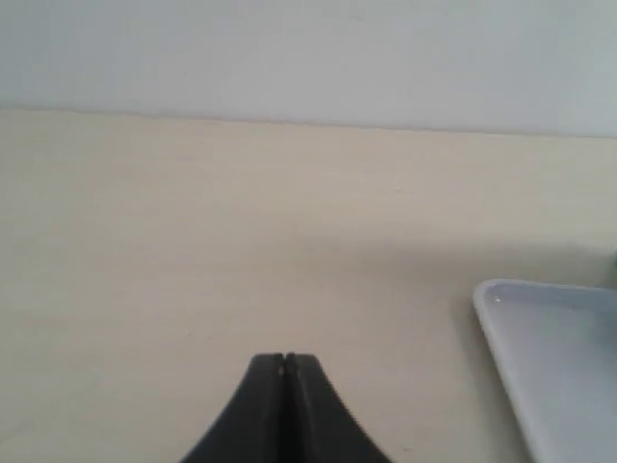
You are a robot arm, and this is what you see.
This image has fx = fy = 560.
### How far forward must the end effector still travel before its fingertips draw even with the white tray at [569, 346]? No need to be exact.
24 centimeters

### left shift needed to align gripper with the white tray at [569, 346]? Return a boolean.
False

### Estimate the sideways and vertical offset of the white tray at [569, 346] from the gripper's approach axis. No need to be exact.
Right by 20 centimeters / down by 13 centimeters

